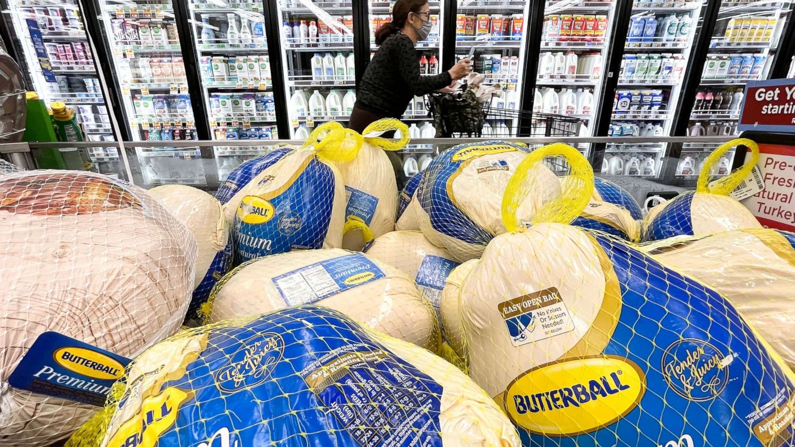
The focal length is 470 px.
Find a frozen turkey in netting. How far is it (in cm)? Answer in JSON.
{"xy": [330, 289], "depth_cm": 64.9}
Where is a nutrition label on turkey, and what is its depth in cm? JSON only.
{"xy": [326, 278], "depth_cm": 66.9}
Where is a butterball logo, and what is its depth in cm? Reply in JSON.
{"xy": [576, 395], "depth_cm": 47.7}
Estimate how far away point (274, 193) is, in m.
0.859
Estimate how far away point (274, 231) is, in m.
0.835
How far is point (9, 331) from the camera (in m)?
0.453
